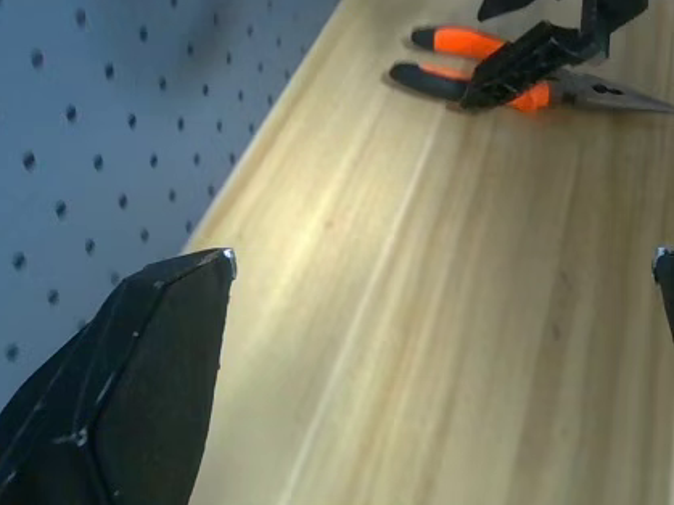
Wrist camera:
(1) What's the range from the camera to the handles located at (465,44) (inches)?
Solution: Roughly 14.7 inches.
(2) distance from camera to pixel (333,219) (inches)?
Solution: 12.5 inches or so.
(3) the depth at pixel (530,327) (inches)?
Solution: 10.8 inches or so.
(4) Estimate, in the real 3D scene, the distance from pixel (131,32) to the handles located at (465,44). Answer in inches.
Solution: Approximately 8.1 inches.
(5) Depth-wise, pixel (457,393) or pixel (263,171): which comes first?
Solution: Pixel (457,393), by the look of it.
